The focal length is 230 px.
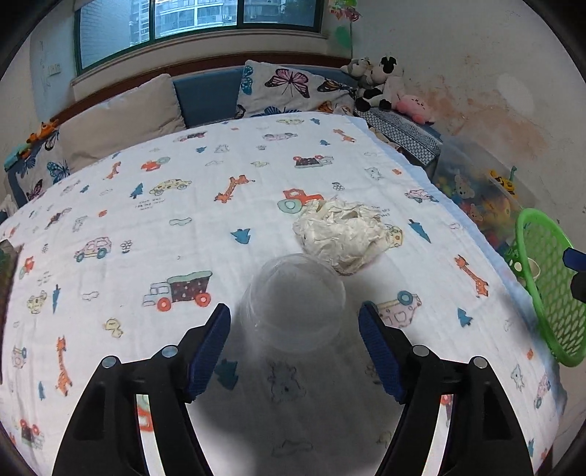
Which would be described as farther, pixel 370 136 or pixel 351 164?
pixel 370 136

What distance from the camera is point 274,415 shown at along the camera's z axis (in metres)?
0.099

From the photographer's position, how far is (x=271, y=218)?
19.3 centimetres

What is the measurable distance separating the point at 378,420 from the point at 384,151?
1.109ft

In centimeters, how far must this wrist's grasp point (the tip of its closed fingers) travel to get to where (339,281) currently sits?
4.0

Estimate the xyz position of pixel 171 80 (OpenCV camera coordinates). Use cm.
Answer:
(-52.7, -74.1, 67.4)

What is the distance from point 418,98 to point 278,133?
1.002m

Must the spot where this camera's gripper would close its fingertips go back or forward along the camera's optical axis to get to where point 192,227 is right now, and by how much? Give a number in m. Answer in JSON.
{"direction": "forward", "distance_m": 0.052}

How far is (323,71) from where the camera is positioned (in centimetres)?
92.1

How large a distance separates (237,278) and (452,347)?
16.8 centimetres

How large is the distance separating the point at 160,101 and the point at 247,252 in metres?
0.942

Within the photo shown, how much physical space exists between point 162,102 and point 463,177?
3.914 ft

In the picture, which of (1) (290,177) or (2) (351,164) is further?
(2) (351,164)

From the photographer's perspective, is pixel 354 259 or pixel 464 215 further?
pixel 464 215

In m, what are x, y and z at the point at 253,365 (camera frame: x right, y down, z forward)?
(-0.022, 0.067, 0.118)

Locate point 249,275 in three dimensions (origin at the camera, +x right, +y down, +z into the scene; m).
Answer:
(-0.030, 0.018, 0.157)

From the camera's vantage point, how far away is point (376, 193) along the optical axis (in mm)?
230

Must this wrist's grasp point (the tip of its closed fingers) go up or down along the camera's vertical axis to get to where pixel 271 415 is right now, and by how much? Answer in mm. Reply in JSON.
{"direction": "down", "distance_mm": 56}

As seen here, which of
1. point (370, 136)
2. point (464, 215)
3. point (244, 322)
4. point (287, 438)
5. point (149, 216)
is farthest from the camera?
point (370, 136)

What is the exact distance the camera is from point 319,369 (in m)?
0.118

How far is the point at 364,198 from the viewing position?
0.221 meters

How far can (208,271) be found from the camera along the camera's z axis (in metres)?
0.156

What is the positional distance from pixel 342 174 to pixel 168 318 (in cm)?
22.8

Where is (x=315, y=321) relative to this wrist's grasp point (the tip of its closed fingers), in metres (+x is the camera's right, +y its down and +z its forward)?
(0.015, 0.010, 0.005)

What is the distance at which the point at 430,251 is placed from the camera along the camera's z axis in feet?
0.595

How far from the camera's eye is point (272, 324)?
13.3 cm

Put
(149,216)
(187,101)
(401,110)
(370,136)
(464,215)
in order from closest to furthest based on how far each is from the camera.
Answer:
(149,216), (464,215), (370,136), (187,101), (401,110)
